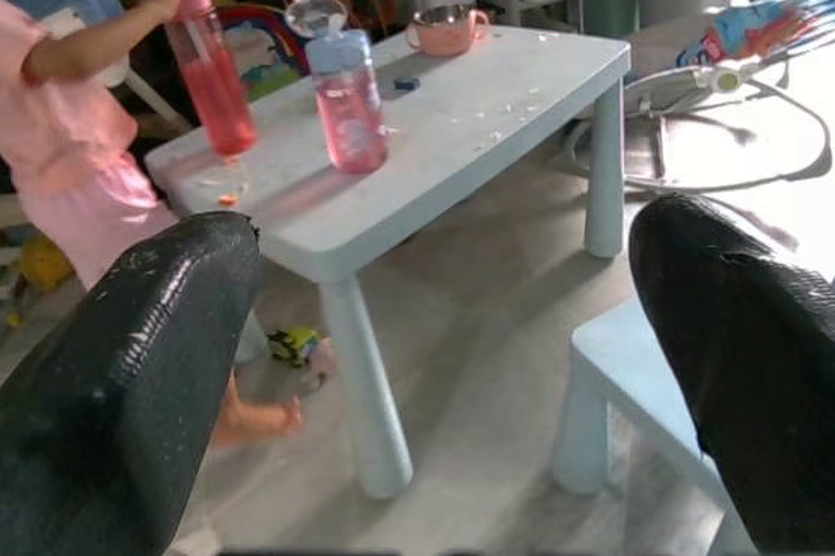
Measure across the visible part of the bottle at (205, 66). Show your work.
Physical size ≈ 7.7 cm
Edge pixels: (181, 72), (234, 61)
Size in the image = sqrt((234 - 181)^2 + (72 - 61)^2) = 54 px
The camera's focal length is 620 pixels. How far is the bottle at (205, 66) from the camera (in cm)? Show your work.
Distance from the camera = focal length * physical size / size in the image = 620 * 7.7 / 54 = 88.4 cm
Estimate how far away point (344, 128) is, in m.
0.787
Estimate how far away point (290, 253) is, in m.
0.721
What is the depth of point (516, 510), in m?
0.876
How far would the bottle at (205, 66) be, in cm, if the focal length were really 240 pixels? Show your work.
Distance from the camera = focal length * physical size / size in the image = 240 * 7.7 / 54 = 34.2 cm
